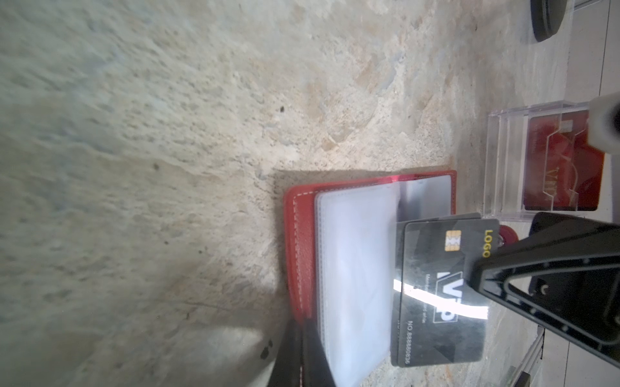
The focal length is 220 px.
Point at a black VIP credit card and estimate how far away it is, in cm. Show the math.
Pixel: (440, 328)
Opposite edges: (441, 363), (448, 219)
Apparent size = sqrt((448 - 441)**2 + (363 - 219)**2) = 144 px
Actual size ~ 8.8 cm
Depth = focal length * actual size / apparent size = 220 * 8.8 / 144 = 13.4 cm
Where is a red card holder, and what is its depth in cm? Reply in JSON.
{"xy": [300, 195], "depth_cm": 8.9}
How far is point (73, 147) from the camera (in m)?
0.052
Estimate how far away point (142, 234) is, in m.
0.061
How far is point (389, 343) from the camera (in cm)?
13.4
